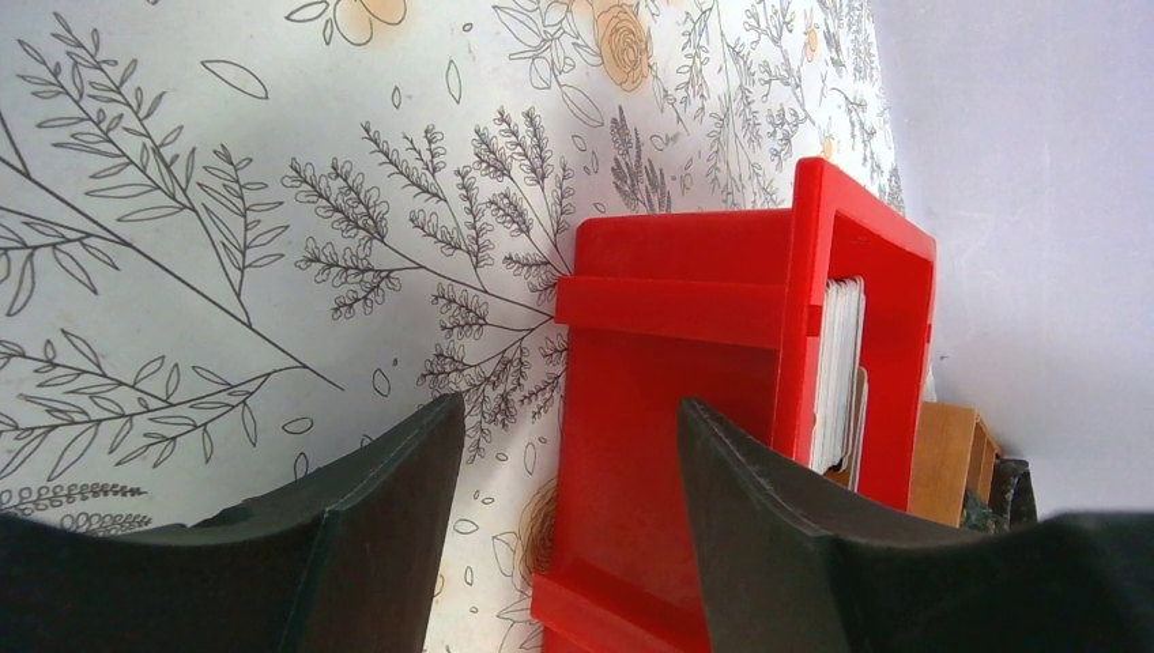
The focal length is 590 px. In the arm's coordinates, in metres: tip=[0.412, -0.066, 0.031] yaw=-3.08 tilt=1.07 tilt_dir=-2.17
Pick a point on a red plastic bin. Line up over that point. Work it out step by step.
Red plastic bin: pixel (690, 295)
Spot straight below the gripper: (503, 391)
Offset right in the image: about 0.020 m
Offset up in the image: about 0.028 m
Image right, in the arm's axes = (cos(yaw), sin(yaw)) = (cos(-3.08), sin(-3.08)) = (-0.998, -0.062)
Image up, in the arm's axes = (-sin(yaw), cos(yaw)) = (0.062, -0.998)
Move = offset right * image right + offset up * image up = 0.020 * (-0.998, -0.062) + 0.028 * (0.062, -0.998) = (-0.018, -0.029) m
Target = tip + move = (0.412, -0.066) + (-0.018, -0.029) = (0.394, -0.095) m
Distance to move = sqrt((-0.018)^2 + (-0.029)^2) = 0.034 m
Lined up already (within 0.02 m)? 0.034 >= 0.02, so no
